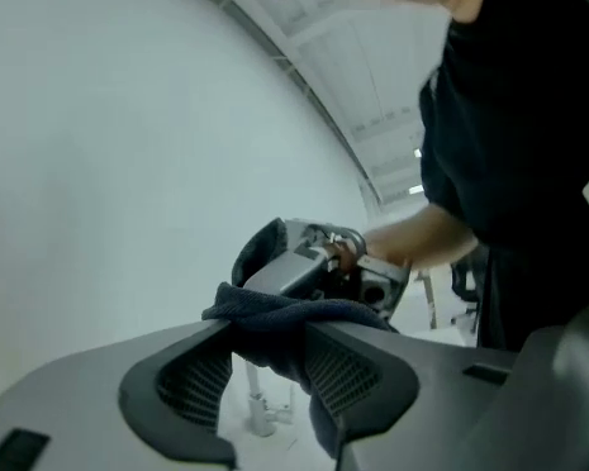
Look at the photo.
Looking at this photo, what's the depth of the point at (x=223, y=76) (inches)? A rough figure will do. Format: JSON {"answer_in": 25}
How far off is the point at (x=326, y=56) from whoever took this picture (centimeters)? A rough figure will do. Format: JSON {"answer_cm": 147}
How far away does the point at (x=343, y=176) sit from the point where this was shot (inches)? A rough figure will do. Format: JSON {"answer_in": 92}
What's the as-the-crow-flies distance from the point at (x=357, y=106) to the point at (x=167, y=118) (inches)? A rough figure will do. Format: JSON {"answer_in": 107}
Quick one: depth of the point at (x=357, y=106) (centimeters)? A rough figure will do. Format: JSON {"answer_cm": 231}
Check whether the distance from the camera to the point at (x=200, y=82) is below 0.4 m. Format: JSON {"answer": false}
